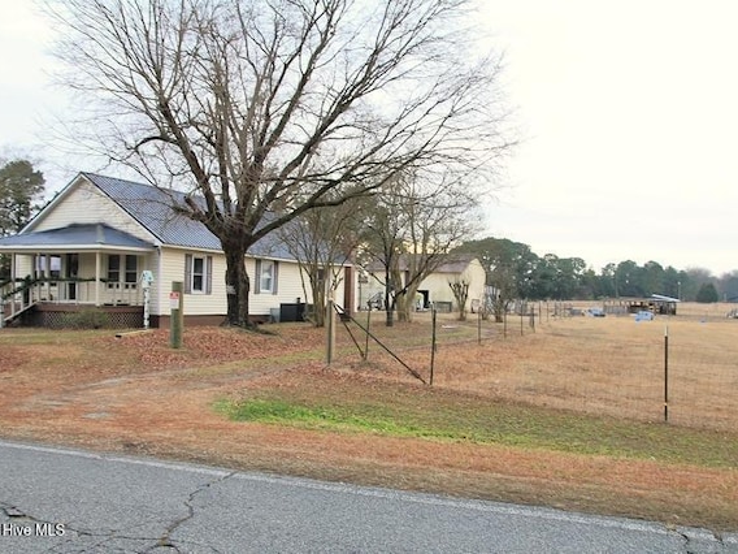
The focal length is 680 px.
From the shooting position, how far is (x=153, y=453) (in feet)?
21.1

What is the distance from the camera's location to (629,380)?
52.7ft

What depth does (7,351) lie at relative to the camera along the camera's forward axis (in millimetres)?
14689

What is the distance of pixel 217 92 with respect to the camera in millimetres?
18445

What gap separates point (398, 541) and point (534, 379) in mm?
12051

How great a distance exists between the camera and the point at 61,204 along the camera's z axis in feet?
89.2

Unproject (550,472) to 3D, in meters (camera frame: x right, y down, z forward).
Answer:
(1.67, 1.80, 6.24)

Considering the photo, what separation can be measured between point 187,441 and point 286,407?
3.28m

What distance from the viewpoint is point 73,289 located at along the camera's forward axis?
2489 cm

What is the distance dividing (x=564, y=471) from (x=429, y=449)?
1.49 m

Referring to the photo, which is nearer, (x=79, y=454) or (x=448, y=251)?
(x=79, y=454)

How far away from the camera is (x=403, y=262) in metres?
51.8

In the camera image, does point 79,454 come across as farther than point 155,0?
No

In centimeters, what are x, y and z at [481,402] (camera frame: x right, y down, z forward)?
(195, 218, 1173)

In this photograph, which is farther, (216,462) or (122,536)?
(216,462)

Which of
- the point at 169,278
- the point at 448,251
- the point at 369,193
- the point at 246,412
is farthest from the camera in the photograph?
the point at 448,251

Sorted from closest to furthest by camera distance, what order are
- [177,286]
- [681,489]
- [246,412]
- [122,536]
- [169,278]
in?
[122,536] < [681,489] < [246,412] < [177,286] < [169,278]

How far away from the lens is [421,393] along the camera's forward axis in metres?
12.3

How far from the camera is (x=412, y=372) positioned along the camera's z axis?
13.7 metres

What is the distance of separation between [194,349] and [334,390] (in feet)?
20.1

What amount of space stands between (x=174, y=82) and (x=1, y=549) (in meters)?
16.4

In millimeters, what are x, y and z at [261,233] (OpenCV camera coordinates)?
(-3325, -1350, 20934)

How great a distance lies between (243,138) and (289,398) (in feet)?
32.5
